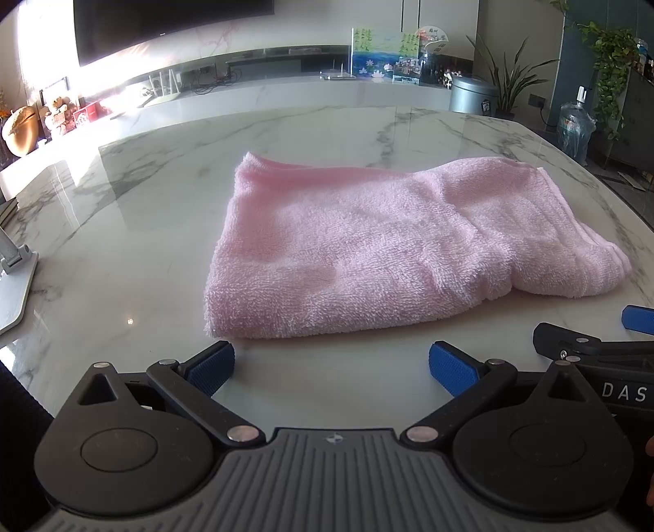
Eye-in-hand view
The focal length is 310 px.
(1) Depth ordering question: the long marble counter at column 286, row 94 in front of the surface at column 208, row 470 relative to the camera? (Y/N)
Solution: N
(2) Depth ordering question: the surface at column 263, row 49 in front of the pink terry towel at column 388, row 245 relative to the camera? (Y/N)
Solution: N
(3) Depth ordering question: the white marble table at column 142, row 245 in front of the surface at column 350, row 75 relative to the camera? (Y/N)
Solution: Y
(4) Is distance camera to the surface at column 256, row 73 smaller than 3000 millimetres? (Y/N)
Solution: Y
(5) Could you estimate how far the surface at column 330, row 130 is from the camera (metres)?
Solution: approximately 0.395 metres
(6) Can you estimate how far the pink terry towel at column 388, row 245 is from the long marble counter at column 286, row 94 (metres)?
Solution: approximately 1.381 metres
